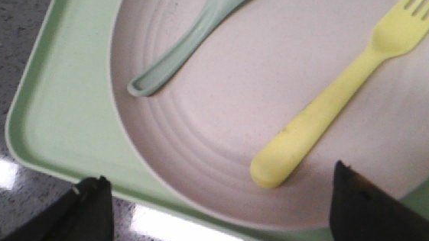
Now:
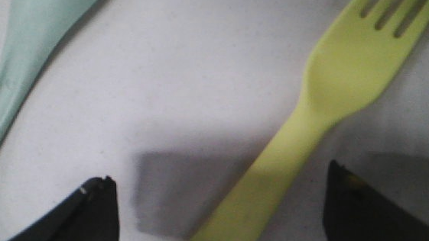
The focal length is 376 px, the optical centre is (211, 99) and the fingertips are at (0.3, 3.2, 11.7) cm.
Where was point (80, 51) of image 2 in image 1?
[242, 16]
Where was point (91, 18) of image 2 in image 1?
out of view
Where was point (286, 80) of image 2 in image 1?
[359, 39]
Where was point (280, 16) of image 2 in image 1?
[359, 7]
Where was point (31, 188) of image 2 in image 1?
[198, 87]
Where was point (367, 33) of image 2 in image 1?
[407, 17]
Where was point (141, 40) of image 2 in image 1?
[278, 12]
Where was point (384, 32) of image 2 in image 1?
[416, 17]
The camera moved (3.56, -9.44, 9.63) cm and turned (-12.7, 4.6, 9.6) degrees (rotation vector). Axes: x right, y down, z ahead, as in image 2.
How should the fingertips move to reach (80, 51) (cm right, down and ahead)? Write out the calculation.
In image 1: (242, 16)
Lens distortion: small
Corrected for the turn = (242, 16) rotated by (12.7, -4.6, -9.6) degrees = (190, -79)
Parallax in y = -79 − 51 = -130 px
Pixels from centre = -79 − 99 = -178 px
Depth = (focal length × move down − pixels from centre × move ahead) ÷ parallax = (376 × (-9.44) − (-178) × 9.63) ÷ (-130) = (-3549.44 − (-1714.14)) ÷ (-130) = -1835.3 ÷ (-130) = 14.1 cm
Right of the camera = (x − centre x) × depth ÷ focal length = (80 − 211) × 14.1 ÷ 376 = -4.9 cm
Down from the camera = (y − centre y) × depth ÷ focal length = (51 − 99) × 14.1 ÷ 376 = -1.8 cm
Offset = (right, down, depth) − fingertips = (-4.9, -1.8, 14.1) − (0.3, 3.2, 11.7) = (-5.2, -5.0, 2.4) cm
Is that point where the fingertips would close? no
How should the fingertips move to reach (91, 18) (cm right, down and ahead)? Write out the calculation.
In image 1: out of view, so can't triangulate
Depth by eye ≈ 14.0 cm
Right of the camera = (x − centre x) × depth ÷ focal length = (91 − 211) × 14.0 ÷ 376 = -4.5 cm
Down from the camera = (y − centre y) × depth ÷ focal length = (18 − 99) × 14.0 ÷ 376 = -3.0 cm
Offset = (right, down, depth) − fingertips = (-4.5, -3.0, 14.0) − (0.3, 3.2, 11.7) = (-4.8, -6.2, 2.3) cm
Is that point where the fingertips would close? no
